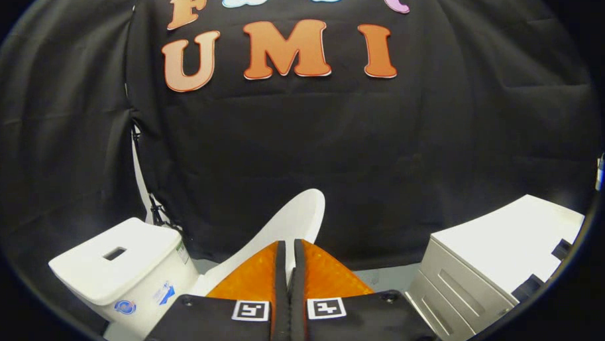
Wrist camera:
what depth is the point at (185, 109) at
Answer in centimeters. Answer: 98.5
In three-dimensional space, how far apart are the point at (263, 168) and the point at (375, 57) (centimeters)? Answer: 88.6
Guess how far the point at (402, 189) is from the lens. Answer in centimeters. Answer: 113.0
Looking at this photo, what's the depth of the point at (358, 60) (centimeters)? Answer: 93.6
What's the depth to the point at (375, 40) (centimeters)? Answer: 90.8
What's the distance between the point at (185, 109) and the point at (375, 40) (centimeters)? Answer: 110.6
